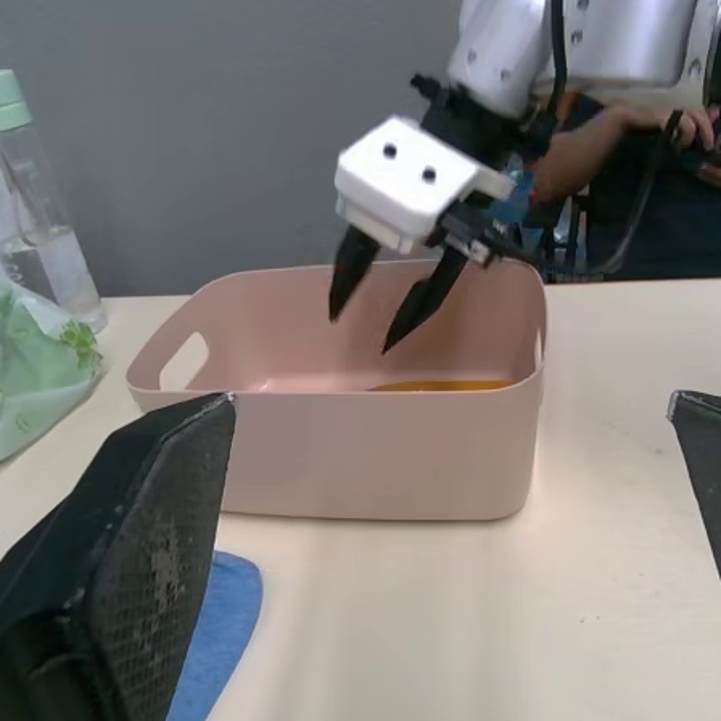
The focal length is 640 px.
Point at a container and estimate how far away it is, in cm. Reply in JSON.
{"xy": [274, 333], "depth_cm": 45.3}
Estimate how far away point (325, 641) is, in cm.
29.2
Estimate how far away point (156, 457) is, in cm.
7.1
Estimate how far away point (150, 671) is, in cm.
6.6
